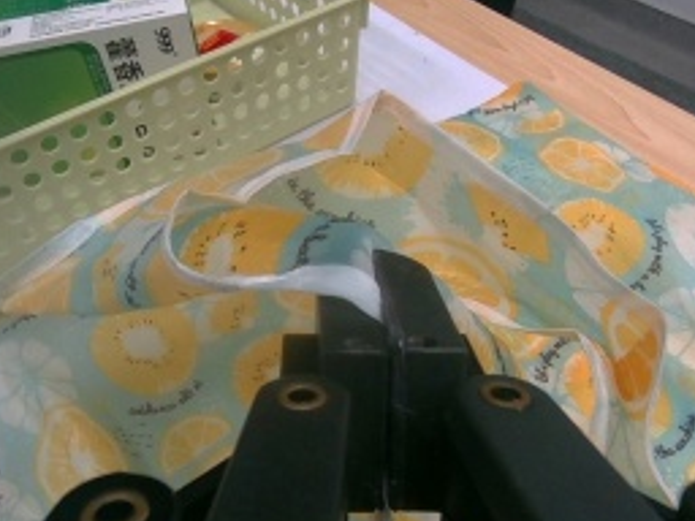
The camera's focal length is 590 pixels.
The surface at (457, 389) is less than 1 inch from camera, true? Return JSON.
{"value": false}

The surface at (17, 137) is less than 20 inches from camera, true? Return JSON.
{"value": true}

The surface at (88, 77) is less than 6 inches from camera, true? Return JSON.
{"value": false}

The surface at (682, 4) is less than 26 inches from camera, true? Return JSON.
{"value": false}

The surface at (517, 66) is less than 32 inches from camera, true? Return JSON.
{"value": true}

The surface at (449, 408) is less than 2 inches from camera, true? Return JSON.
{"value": false}

